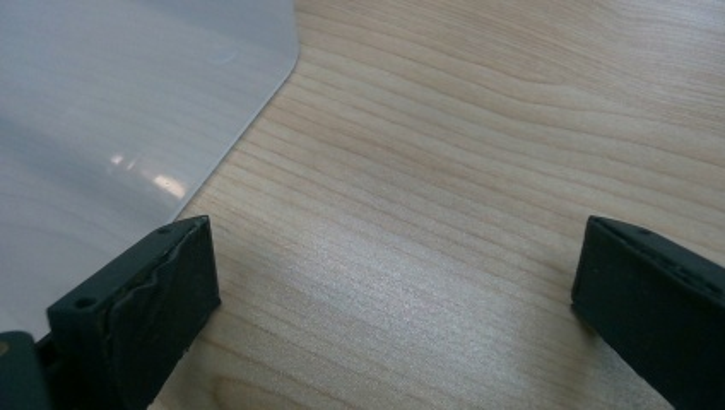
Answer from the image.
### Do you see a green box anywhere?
No.

### box visible?
Yes.

